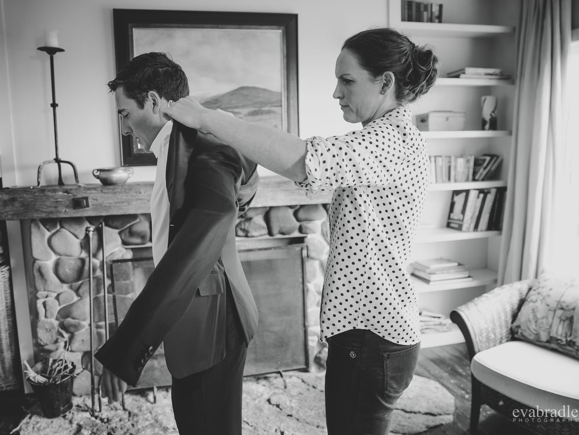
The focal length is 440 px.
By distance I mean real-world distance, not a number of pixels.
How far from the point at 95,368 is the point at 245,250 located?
114 cm

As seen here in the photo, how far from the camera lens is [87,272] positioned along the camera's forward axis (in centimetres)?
255

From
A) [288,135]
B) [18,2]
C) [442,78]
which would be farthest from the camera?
[442,78]

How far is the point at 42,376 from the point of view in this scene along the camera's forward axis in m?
2.44

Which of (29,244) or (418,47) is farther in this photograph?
(29,244)

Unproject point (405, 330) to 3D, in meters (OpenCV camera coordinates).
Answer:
(0.28, 0.27, 1.06)

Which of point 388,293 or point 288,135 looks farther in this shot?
point 388,293

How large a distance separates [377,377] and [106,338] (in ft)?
6.63

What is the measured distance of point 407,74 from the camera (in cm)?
101

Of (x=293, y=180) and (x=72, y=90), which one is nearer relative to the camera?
(x=293, y=180)

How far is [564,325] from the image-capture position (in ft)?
7.26

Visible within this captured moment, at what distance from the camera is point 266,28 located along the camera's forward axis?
108 inches

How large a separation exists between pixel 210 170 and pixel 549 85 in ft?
8.70

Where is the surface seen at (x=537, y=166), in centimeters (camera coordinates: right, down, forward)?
(156, -32, 280)

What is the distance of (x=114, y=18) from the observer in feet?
8.31

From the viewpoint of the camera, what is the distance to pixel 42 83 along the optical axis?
252 cm

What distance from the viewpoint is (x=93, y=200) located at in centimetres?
238

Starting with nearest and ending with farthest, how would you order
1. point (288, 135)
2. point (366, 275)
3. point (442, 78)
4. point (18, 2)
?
1. point (288, 135)
2. point (366, 275)
3. point (18, 2)
4. point (442, 78)

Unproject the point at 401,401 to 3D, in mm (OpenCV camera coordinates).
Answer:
(626, 1027, 2477)

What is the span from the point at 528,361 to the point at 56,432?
7.88ft

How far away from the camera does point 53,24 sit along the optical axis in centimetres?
250

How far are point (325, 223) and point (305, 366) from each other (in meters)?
0.94

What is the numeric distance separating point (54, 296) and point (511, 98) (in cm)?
336
